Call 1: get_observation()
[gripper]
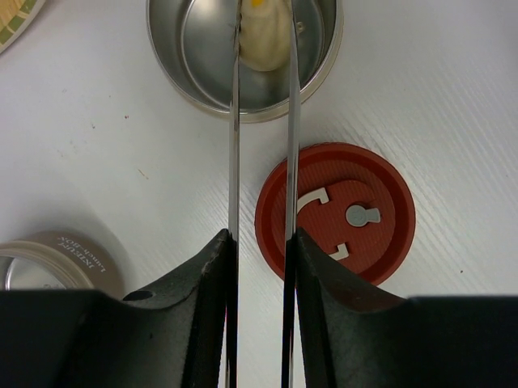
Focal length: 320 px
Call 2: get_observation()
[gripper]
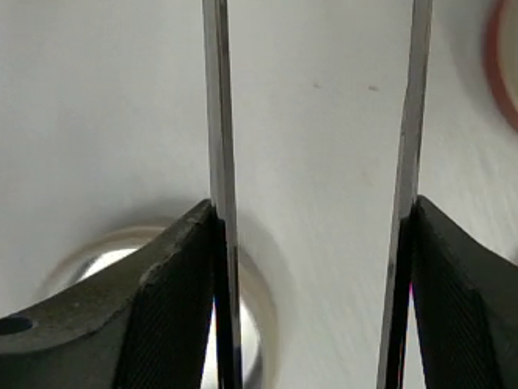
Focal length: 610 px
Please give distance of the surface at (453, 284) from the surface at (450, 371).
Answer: 0.6 inches
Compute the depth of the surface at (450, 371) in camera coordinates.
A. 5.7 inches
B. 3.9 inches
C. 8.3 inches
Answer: B
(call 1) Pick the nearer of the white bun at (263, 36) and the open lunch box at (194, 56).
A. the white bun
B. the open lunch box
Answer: A
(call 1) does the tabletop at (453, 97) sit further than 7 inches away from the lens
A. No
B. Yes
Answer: B
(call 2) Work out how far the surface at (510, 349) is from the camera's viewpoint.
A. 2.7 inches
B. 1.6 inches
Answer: A
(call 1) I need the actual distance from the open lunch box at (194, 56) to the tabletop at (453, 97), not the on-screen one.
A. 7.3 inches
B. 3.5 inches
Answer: A
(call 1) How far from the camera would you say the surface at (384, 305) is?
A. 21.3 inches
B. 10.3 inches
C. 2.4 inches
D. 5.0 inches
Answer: C
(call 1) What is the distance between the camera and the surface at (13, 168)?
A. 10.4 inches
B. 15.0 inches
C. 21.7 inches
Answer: A
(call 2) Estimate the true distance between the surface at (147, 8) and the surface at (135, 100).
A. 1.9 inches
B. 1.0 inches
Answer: A
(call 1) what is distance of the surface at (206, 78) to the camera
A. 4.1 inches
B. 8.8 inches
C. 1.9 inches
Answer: B
